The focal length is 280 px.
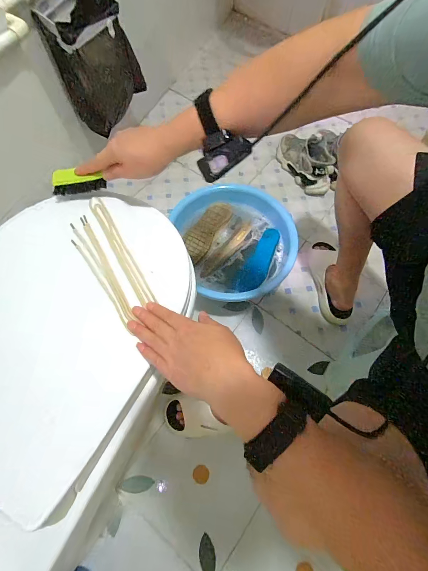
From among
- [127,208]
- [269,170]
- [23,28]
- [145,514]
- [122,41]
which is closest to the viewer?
[127,208]

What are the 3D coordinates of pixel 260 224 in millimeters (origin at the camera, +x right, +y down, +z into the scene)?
(145, -191, 869)

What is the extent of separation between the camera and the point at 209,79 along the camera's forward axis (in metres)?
1.402

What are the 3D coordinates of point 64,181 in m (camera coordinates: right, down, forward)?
(-0.240, -0.167, 0.443)

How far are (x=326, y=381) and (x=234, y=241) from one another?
485 millimetres

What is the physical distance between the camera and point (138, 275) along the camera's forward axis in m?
0.420

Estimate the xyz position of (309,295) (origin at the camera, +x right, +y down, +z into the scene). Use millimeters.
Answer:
(302, 33, 875)

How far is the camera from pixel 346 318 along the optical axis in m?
0.827

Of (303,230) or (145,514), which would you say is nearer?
(145,514)

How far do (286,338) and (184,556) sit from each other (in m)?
0.582

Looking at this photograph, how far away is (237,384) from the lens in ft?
0.922

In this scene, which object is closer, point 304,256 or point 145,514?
point 145,514

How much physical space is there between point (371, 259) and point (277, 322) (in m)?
0.358

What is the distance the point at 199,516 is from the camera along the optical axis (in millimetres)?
683

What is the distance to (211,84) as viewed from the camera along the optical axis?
1.411 m

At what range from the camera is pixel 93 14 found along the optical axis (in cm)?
72.4

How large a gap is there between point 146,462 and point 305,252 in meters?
0.774

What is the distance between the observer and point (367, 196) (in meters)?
0.591

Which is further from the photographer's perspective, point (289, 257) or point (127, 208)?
point (289, 257)

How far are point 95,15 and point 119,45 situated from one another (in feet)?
0.289

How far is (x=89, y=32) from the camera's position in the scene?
679 mm

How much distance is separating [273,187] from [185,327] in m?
0.851

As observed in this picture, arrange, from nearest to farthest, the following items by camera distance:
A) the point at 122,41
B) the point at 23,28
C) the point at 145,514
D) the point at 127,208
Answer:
the point at 127,208
the point at 23,28
the point at 145,514
the point at 122,41
